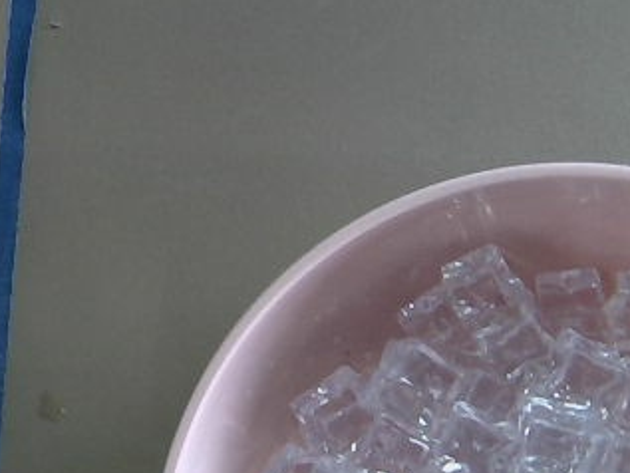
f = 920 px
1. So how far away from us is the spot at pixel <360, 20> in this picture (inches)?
12.9 inches
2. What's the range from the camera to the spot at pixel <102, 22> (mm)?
326 millimeters
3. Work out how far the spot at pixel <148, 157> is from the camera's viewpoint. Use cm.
32.4 centimeters
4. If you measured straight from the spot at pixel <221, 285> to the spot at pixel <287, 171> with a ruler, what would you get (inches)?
1.8 inches
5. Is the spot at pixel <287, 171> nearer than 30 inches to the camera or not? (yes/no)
yes
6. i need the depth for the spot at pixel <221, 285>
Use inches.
12.7 inches
